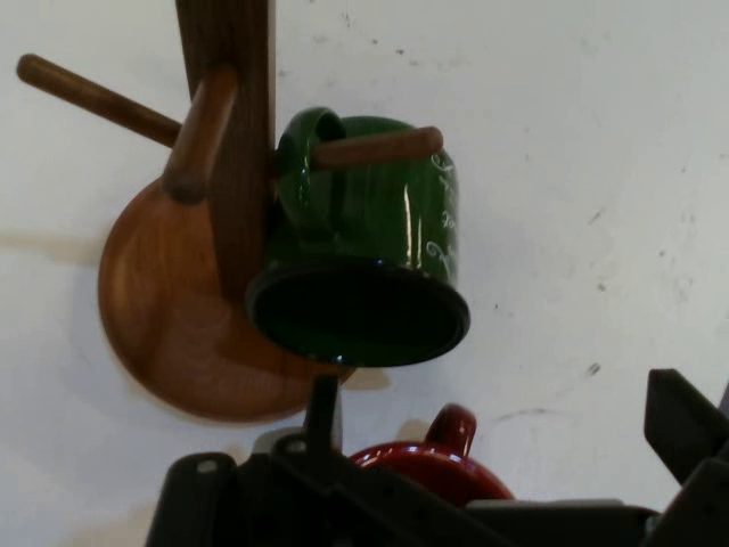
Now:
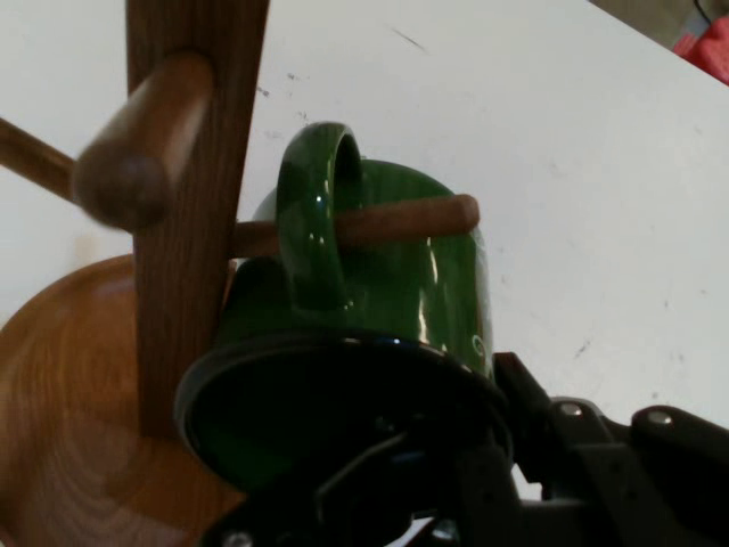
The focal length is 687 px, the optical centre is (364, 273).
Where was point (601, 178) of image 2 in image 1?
[632, 50]
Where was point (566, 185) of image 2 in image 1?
[596, 61]
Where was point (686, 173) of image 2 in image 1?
[721, 38]
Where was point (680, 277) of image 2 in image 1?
[702, 143]
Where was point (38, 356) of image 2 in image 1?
[143, 242]
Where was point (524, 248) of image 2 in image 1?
[549, 127]
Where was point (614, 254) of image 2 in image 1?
[637, 126]
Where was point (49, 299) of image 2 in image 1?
[146, 198]
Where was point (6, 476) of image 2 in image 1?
[130, 331]
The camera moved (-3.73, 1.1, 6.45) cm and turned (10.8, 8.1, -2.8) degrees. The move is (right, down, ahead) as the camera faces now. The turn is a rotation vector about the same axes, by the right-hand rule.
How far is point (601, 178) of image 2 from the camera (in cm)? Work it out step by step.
In image 1: (632, 50)
Lens distortion: small
Without the rotation = (632, 50) rotated by (-10.8, -8.1, 2.8) degrees = (524, 203)
Parallax in x = 524 − 601 = -77 px
Pixels from centre = 524 − 364 = 160 px
Depth = (focal length × move right − pixels from centre × move ahead) ÷ parallax = (687 × (-3.73) − 160 × 6.45) ÷ (-77) = (-2562.51 − 1032) ÷ (-77) = -3594.51 ÷ (-77) = 46.7 cm
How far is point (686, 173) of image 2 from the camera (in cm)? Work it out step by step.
In image 1: (721, 38)
Lens distortion: small
Without the rotation = (721, 38) rotated by (-10.8, -8.1, 2.8) degrees = (600, 198)
Parallax in x = 600 − 686 = -86 px
Pixels from centre = 600 − 364 = 236 px
Depth = (focal length × move right − pixels from centre × move ahead) ÷ parallax = (687 × (-3.73) − 236 × 6.45) ÷ (-86) = (-2562.51 − 1522.2) ÷ (-86) = -4084.71 ÷ (-86) = 47.5 cm
